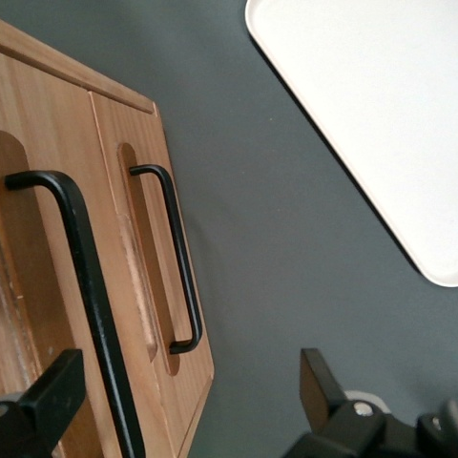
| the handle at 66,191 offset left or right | left by 0.056 m |
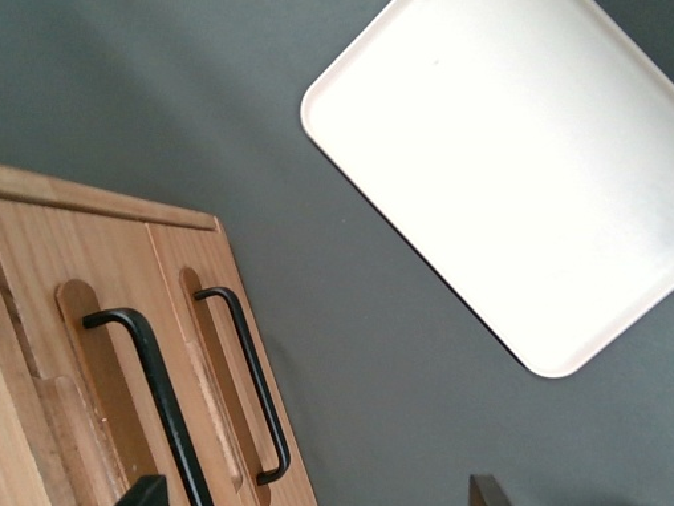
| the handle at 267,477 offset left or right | left by 0.057 m |
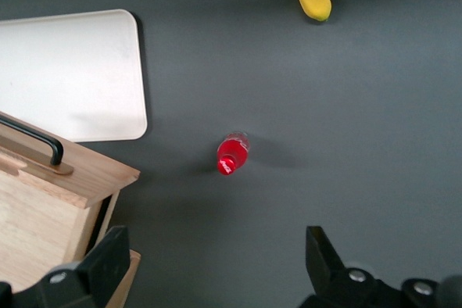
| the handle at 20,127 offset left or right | left by 0.266 m |
